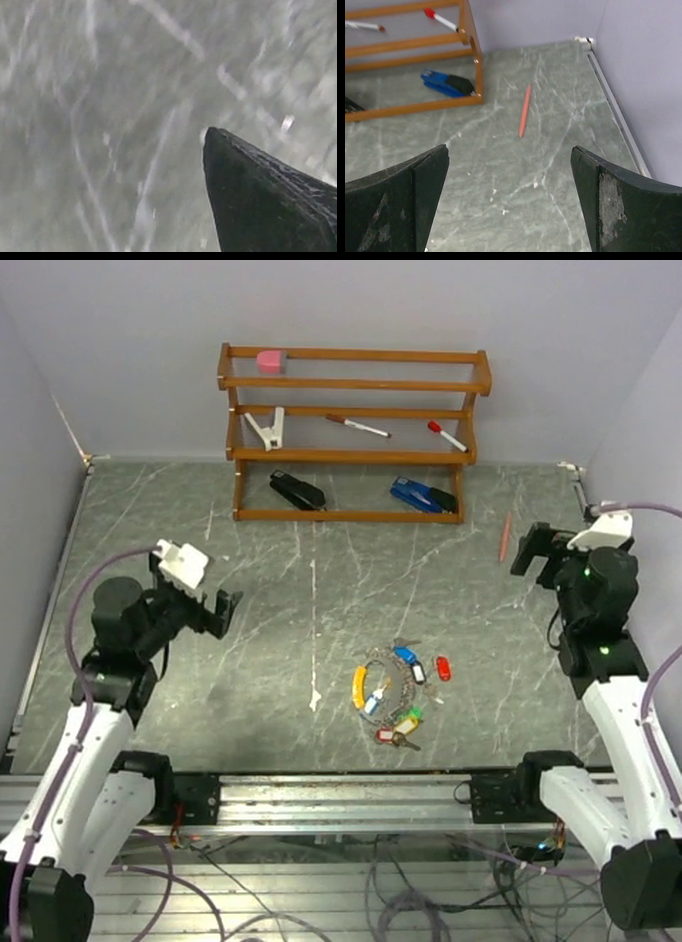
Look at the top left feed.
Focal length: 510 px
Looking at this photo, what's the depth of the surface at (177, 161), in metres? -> It's about 0.370 metres away.
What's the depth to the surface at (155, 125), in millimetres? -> The camera is 381 millimetres from the surface at (155, 125).
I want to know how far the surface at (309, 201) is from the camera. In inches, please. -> Approximately 4.0 inches.
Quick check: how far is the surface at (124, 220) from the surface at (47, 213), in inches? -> Roughly 2.1 inches.
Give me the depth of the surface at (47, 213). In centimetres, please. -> Approximately 35.2 centimetres.
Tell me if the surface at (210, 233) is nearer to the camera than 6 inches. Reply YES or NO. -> NO
